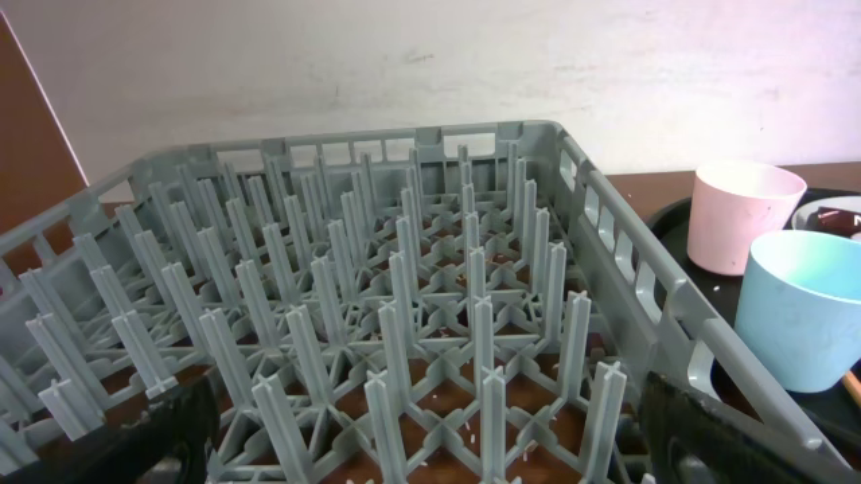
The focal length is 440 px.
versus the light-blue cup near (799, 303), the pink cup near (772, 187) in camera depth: farther
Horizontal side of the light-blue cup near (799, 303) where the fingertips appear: left
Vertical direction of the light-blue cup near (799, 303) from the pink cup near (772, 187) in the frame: down
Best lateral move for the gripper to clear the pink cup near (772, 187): left.
